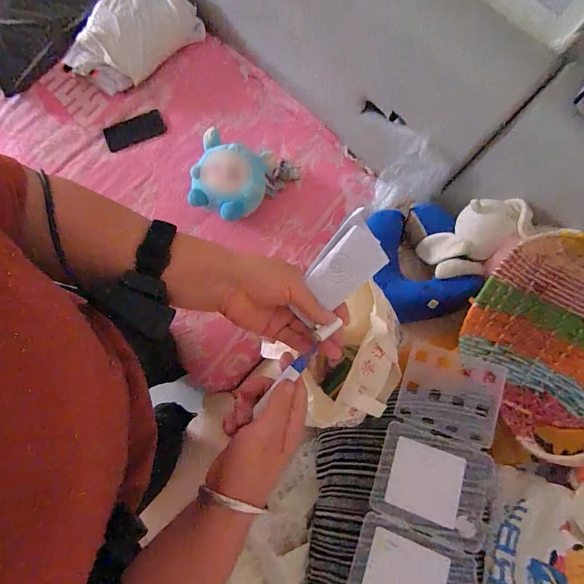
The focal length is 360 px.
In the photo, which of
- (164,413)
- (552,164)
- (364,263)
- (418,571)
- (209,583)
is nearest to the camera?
(209,583)

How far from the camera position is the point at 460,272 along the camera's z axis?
79.9cm

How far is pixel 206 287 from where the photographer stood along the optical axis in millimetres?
330

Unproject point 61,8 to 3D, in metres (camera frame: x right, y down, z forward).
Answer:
(-0.592, -0.723, 0.909)

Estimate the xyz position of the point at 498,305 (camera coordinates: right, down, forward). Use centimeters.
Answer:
(41.8, 2.8, 75.4)

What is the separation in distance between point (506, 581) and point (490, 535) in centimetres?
5.9

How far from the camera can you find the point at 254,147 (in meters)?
0.96

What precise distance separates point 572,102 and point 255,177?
59.4 cm

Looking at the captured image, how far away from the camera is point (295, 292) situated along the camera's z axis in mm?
343

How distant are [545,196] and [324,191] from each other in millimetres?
456

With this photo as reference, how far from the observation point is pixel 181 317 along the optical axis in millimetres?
847

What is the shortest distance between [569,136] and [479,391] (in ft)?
1.58

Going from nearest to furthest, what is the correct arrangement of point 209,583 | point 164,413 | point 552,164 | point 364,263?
point 209,583 < point 364,263 < point 552,164 < point 164,413

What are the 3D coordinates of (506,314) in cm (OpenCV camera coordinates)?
(43.9, 4.7, 76.5)

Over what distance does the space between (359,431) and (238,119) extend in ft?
2.65

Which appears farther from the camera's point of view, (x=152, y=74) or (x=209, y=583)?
(x=152, y=74)

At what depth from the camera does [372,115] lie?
2.950ft

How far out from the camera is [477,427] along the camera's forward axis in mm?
640

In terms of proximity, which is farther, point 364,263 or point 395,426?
point 395,426

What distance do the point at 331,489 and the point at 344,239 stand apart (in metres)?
0.52

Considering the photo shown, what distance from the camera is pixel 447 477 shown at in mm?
626

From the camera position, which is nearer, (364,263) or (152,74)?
(364,263)

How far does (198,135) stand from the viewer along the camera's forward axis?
3.050 ft
